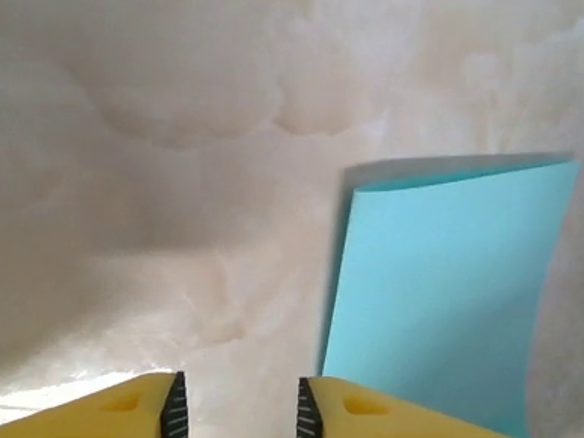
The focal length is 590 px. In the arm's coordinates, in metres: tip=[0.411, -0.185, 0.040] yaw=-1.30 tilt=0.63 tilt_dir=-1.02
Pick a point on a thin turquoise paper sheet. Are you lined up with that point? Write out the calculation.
Thin turquoise paper sheet: pixel (447, 253)
Spot straight below the gripper: (168, 336)
Error right in the image ~ 0.081 m
Error up in the image ~ -0.002 m
Image right, in the arm's axes = (cos(yaw), sin(yaw)) = (cos(-1.30), sin(-1.30)) = (0.267, -0.964)
Image up, in the arm's axes = (-sin(yaw), cos(yaw)) = (0.964, 0.267)
Move = error right * image right + error up * image up = 0.081 * (0.267, -0.964) + (-0.002) * (0.964, 0.267) = (0.020, -0.079) m
Goal = tip + move = (0.411, -0.185) + (0.020, -0.079) = (0.431, -0.264) m
Length of the move = sqrt(0.020**2 + (-0.079)**2) = 0.081 m
Lined up (within 0.02 m)? 0.081 >= 0.02, so no
